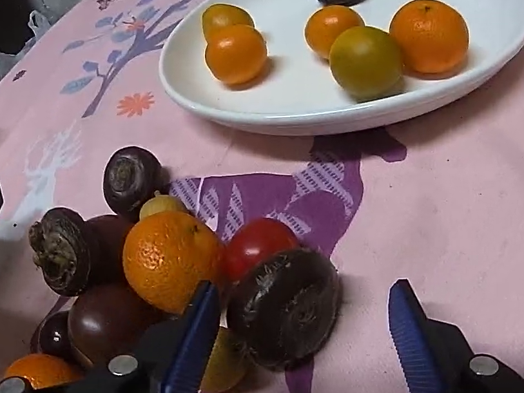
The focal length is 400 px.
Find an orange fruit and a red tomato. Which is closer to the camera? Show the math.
Orange fruit: at (430, 30), depth ≈ 18.8 cm
Red tomato: at (265, 237), depth ≈ 14.5 cm
Comparison: 14.5 < 18.8
Closer: red tomato
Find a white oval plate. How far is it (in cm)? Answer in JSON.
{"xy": [297, 97], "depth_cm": 22.8}
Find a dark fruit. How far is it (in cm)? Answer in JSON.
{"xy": [283, 309], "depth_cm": 11.6}
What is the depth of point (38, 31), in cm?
106.4
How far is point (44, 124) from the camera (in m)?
0.326
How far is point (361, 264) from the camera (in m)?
0.154
